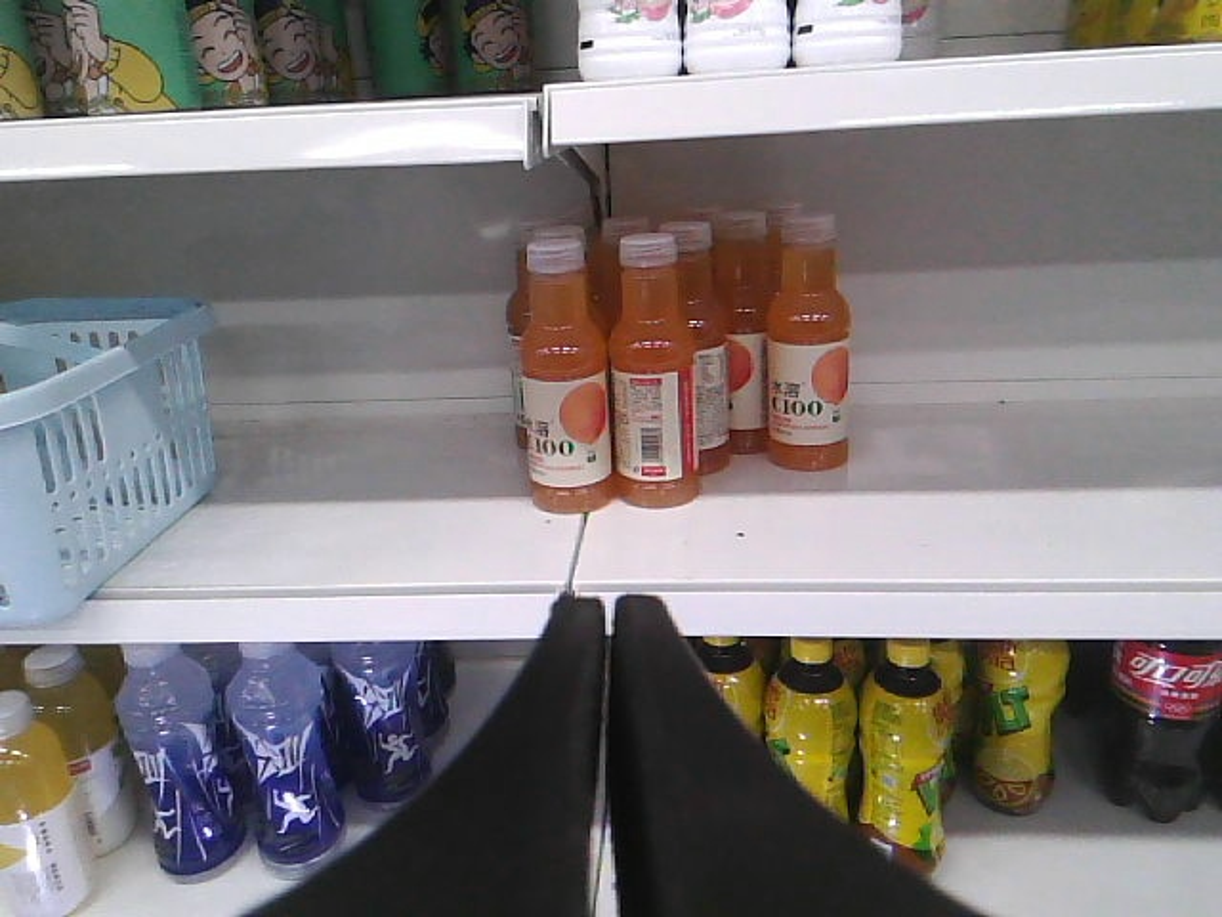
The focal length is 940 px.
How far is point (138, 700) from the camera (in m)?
0.734
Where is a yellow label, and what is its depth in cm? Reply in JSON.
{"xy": [902, 726], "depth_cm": 68.2}
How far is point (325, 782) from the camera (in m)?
0.773
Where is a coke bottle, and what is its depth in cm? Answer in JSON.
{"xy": [1165, 682], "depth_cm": 72.7}
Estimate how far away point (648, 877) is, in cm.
6.5
